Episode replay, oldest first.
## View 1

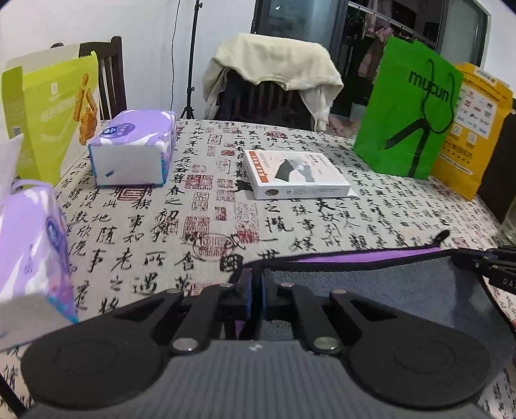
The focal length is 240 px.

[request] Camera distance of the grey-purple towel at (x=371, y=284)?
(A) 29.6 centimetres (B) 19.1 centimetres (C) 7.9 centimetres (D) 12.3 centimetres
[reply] B
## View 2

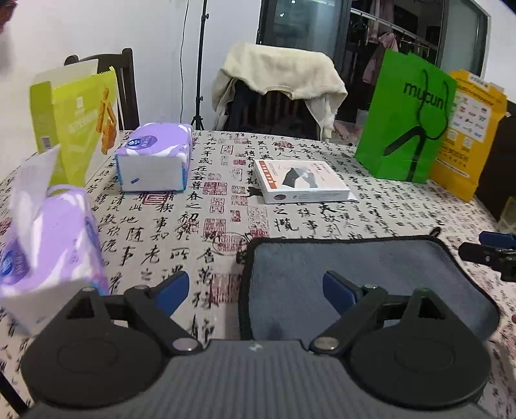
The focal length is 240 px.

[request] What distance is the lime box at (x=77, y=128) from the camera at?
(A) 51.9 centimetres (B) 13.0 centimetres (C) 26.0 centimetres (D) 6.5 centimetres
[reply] C
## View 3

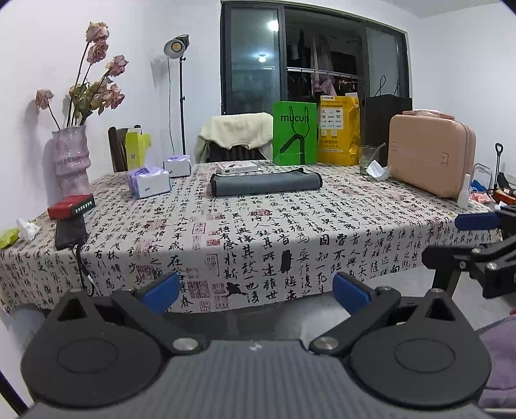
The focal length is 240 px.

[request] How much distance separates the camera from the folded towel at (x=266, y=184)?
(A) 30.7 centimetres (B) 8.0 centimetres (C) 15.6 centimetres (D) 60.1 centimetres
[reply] D
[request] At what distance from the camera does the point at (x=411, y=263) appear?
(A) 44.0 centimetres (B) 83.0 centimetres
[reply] A
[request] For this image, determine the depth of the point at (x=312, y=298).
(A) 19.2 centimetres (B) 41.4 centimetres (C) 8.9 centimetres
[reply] B
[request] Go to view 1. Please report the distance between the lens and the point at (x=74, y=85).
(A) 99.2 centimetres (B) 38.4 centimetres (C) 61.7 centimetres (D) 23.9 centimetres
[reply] D
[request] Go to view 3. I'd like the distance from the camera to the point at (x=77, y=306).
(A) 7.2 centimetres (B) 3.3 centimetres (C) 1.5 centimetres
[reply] A
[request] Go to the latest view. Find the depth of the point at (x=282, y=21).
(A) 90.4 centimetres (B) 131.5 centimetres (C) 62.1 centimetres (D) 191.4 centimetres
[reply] D
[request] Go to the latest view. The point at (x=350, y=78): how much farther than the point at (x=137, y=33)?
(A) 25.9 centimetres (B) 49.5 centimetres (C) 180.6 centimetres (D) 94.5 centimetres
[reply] C
